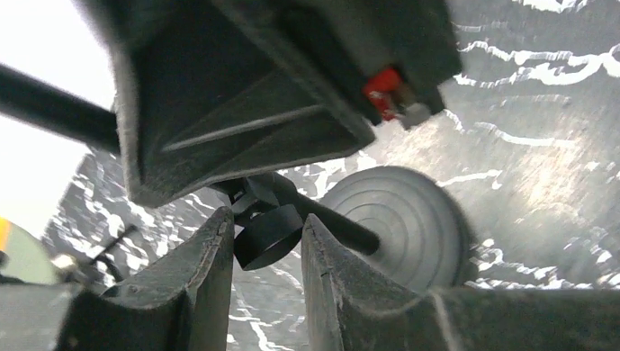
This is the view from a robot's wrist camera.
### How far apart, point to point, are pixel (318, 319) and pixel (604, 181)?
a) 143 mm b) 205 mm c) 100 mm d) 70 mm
b)

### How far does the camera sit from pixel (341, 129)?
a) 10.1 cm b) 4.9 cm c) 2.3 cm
a)

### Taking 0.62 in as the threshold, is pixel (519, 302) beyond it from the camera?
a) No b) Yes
b)

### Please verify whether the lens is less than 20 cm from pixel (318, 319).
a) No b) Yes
b)

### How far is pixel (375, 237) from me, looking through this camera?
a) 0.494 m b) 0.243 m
b)

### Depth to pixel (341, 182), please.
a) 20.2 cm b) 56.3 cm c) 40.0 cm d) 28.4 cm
d)

